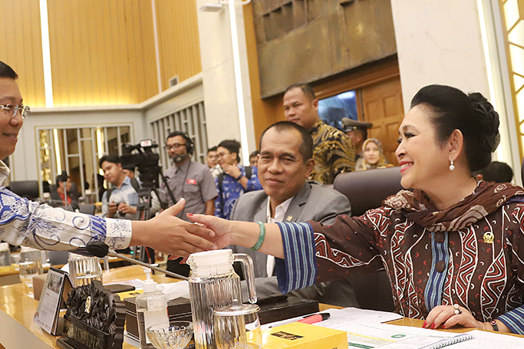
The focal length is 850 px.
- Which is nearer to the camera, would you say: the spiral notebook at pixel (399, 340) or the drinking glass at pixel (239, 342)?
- The drinking glass is closer.
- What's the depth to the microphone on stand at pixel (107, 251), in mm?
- I'd estimate 1961 millimetres.
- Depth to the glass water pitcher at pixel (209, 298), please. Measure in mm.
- Estimated at 1647 millimetres.
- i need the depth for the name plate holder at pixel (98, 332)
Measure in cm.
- Close to 176.3 centimetres.
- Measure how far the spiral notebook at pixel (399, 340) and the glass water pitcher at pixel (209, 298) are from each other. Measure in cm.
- The distance is about 48.8 centimetres.
